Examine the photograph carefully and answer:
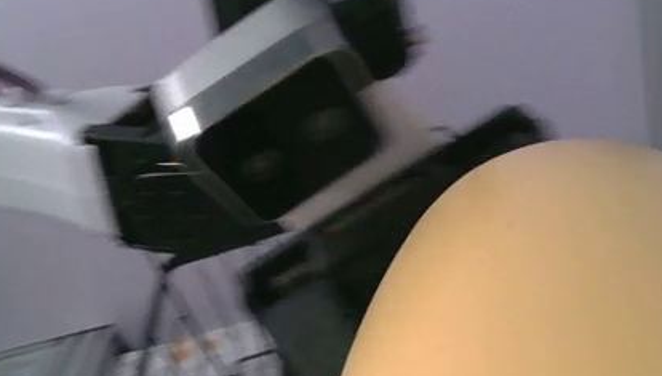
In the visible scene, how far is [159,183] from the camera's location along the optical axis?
0.926 ft

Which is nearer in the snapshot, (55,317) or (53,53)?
(53,53)

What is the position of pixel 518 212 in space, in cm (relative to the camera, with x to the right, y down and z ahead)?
(2.6, 0.3, 9.6)

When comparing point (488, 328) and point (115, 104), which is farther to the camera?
point (115, 104)

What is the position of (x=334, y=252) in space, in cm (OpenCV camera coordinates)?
(0.1, 1.8, 18.6)

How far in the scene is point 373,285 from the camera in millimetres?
188

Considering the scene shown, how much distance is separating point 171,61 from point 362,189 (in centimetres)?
60.1

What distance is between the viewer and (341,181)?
19.5cm

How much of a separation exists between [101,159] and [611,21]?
2.044 ft

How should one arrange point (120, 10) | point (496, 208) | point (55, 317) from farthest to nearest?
point (55, 317) > point (120, 10) > point (496, 208)

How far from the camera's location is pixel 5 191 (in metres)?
0.33

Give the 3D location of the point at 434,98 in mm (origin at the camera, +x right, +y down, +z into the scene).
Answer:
(115, -99, 776)

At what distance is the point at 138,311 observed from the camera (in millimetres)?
898

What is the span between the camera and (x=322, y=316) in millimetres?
182

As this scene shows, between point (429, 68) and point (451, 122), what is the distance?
6.9 cm

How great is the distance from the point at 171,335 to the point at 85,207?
0.63m

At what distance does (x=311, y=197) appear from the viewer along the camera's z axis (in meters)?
0.18

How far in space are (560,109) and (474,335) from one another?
75.5cm

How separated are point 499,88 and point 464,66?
0.05 metres

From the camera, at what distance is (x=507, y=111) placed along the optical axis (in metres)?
0.20

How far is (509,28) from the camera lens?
0.74 meters

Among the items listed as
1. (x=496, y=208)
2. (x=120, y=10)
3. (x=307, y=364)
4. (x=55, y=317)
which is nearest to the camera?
(x=496, y=208)

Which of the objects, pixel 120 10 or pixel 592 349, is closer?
pixel 592 349
